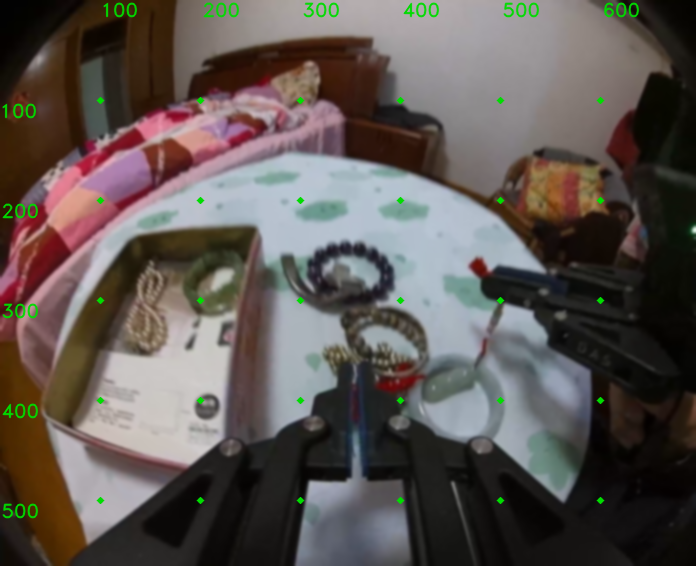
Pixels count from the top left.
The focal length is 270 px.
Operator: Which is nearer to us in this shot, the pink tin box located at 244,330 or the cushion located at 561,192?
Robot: The pink tin box
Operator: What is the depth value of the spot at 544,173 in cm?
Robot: 84.2 cm
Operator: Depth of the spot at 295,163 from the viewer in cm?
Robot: 41.0 cm
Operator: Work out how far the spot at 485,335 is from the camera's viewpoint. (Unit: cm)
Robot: 21.3 cm
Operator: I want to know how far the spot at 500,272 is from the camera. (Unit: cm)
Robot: 16.6 cm
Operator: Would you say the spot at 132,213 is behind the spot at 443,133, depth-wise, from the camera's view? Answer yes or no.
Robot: No
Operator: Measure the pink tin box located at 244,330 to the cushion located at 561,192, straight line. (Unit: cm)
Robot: 118.9 cm
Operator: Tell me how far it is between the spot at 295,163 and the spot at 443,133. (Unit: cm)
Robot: 159.0 cm
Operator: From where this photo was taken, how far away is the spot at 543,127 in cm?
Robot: 110.8 cm
